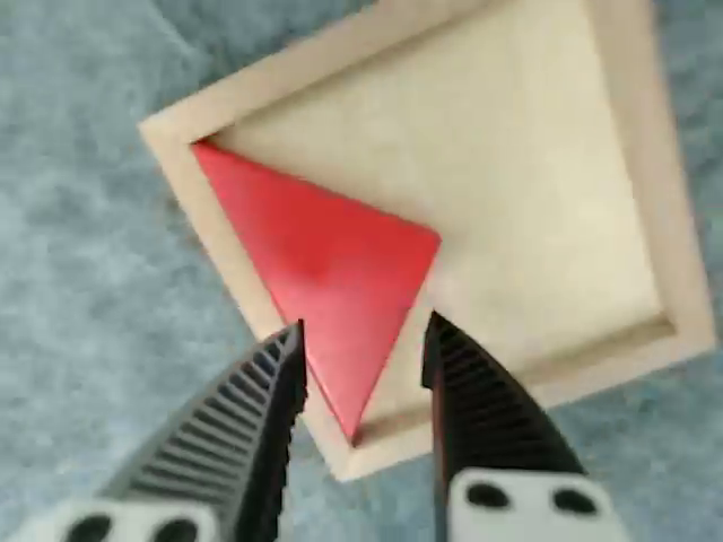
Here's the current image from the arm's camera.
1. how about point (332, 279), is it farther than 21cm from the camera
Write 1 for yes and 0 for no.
0
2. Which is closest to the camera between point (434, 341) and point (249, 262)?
Point (434, 341) is in front.
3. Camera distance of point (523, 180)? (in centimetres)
Roughly 13.8cm.
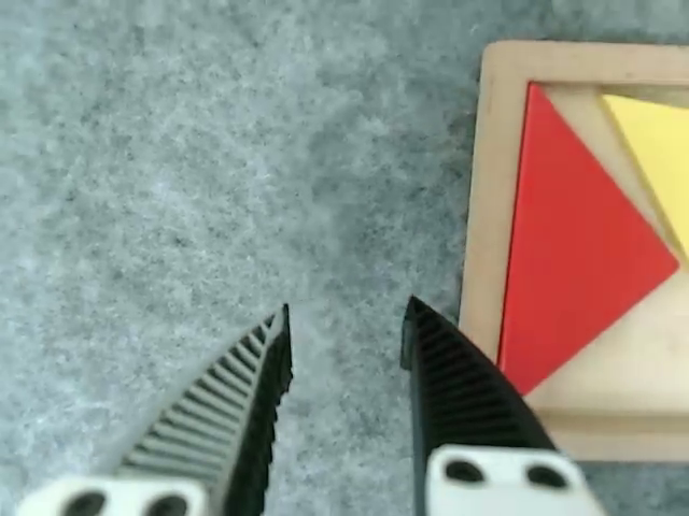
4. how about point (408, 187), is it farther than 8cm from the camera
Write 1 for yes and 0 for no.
1
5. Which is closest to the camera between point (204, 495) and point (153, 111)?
Point (204, 495) is in front.
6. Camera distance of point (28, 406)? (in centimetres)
Roughly 15.2cm.
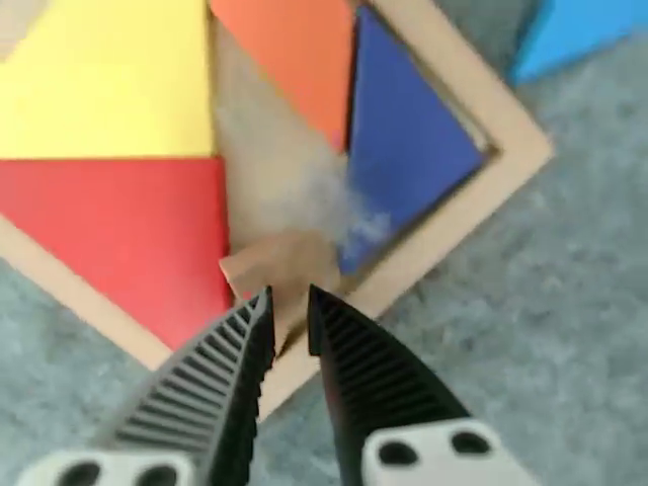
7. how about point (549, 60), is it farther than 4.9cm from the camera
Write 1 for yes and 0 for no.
1
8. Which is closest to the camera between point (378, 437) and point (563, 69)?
Point (378, 437) is in front.
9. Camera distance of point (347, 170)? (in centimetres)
Roughly 12.2cm.
